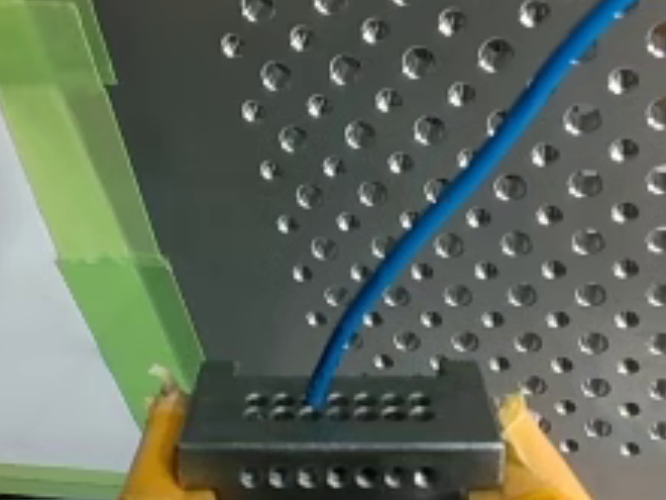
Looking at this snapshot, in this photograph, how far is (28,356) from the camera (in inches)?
14.70

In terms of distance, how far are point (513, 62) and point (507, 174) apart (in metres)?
0.035

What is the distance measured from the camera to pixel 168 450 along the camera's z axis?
0.393ft

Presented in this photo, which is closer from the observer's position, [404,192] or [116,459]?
[404,192]

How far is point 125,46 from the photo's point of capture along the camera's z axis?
10.46 inches

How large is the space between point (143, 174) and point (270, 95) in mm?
56

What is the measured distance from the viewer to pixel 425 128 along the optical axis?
26.2 cm

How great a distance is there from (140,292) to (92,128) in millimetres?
69

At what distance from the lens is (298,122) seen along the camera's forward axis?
0.268 m

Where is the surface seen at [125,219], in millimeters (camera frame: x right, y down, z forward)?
(-70, -10, 309)

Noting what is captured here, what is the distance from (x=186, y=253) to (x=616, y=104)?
0.148 m

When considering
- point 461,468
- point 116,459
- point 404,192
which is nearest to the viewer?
point 461,468

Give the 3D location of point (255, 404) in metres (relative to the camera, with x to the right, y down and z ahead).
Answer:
(-0.010, 0.021, 0.120)

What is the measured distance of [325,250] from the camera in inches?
11.80

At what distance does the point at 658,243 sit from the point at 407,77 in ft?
0.293

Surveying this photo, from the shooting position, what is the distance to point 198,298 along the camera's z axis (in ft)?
1.066

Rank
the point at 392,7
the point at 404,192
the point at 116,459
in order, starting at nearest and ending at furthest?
the point at 392,7 → the point at 404,192 → the point at 116,459

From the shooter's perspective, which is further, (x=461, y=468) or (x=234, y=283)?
(x=234, y=283)

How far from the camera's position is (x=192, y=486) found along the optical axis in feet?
0.378

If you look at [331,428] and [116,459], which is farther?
[116,459]

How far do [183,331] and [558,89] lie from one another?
0.545 ft

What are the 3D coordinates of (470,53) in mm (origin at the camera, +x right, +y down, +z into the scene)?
(36, -51, 243)

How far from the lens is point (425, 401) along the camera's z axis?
4.73 inches
